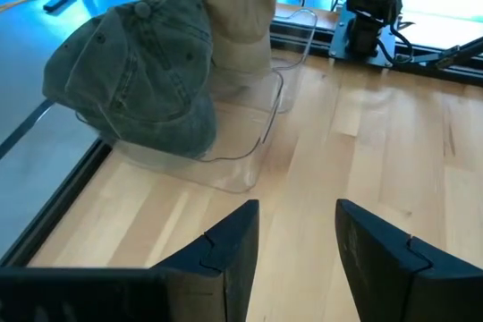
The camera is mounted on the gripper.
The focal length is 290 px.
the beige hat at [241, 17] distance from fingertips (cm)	36
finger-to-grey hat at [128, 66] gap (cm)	30
